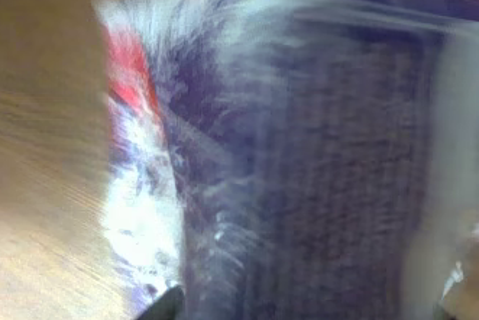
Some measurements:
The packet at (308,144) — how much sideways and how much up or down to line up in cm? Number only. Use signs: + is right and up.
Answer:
[0.4, 3.6]
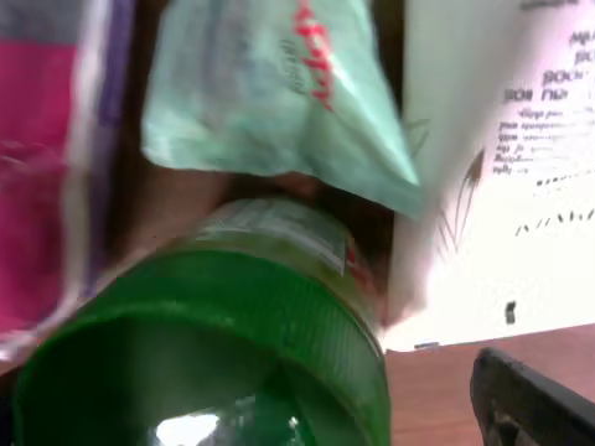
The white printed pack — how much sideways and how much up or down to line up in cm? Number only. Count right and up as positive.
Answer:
[5.6, 4.8]
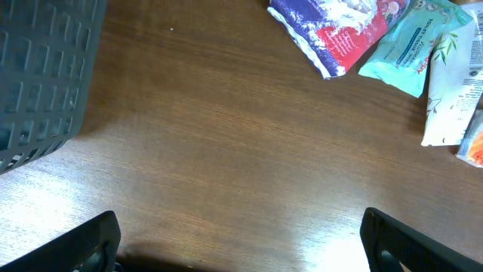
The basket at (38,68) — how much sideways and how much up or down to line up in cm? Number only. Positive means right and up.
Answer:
[-19.3, 2.9]
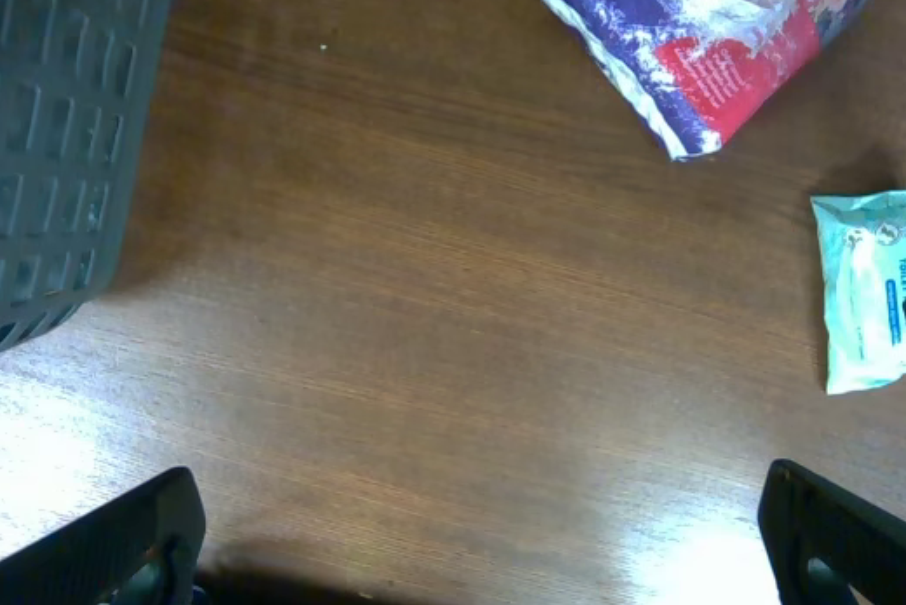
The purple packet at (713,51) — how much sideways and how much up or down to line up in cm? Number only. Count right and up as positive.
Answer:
[11.6, 5.8]
